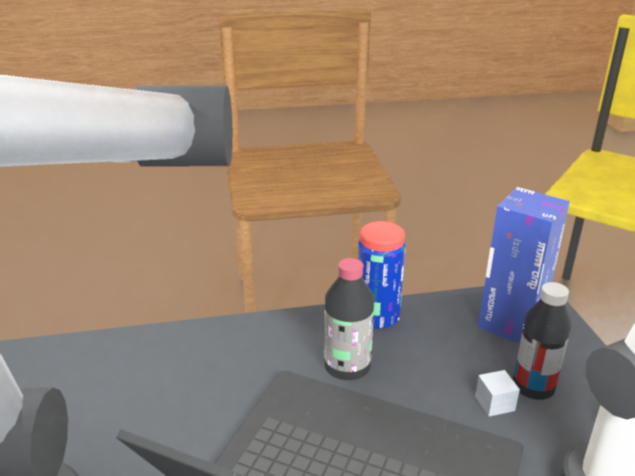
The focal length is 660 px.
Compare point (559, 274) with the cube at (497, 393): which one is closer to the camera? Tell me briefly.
the cube at (497, 393)

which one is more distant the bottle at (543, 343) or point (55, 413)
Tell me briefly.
the bottle at (543, 343)

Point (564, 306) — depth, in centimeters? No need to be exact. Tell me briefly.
Maybe 78 cm.

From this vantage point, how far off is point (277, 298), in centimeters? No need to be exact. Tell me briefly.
It's roughly 209 cm from the lens.

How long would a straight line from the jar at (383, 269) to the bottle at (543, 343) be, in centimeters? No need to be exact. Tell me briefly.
The distance is about 23 cm.

